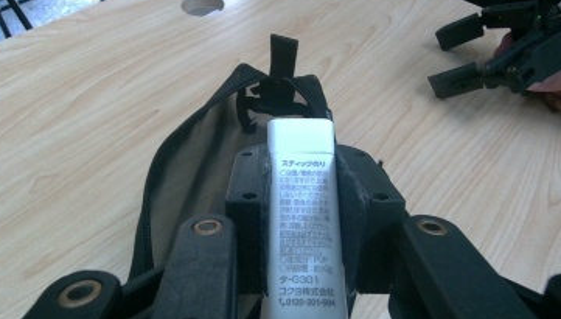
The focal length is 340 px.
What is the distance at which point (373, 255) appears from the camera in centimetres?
7.9

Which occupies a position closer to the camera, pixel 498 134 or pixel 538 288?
pixel 538 288

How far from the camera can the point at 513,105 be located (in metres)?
0.321

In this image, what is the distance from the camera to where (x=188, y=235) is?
70 millimetres

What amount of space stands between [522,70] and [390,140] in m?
0.105

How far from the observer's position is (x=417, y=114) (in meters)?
0.304

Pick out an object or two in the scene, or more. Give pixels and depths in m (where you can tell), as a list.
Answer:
- black pencil pouch (196, 156)
- white glue stick (300, 226): 0.092 m

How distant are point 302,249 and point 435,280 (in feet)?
0.124

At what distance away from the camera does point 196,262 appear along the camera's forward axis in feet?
0.204

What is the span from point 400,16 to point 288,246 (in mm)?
393

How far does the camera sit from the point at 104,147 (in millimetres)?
260

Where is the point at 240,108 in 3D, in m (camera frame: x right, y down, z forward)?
(-0.031, -0.039, 0.257)

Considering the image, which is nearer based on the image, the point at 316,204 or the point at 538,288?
the point at 316,204

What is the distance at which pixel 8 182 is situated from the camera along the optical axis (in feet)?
0.769

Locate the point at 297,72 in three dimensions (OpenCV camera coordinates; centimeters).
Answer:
(1.6, -8.4, 32.8)

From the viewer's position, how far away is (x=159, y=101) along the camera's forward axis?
0.293 meters

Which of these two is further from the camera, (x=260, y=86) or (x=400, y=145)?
(x=400, y=145)
